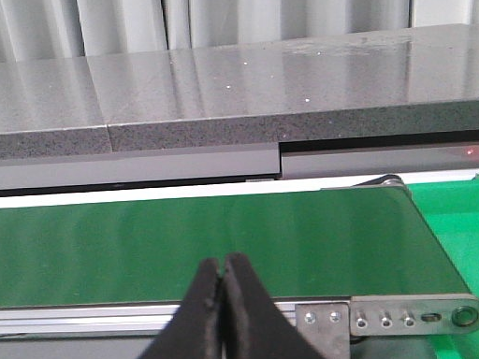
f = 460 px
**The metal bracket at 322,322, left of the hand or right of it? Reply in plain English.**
I'm going with right.

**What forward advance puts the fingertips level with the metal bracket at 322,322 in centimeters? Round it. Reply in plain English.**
15 cm.

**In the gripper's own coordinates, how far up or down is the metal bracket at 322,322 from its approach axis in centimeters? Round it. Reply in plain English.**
You need 13 cm down.

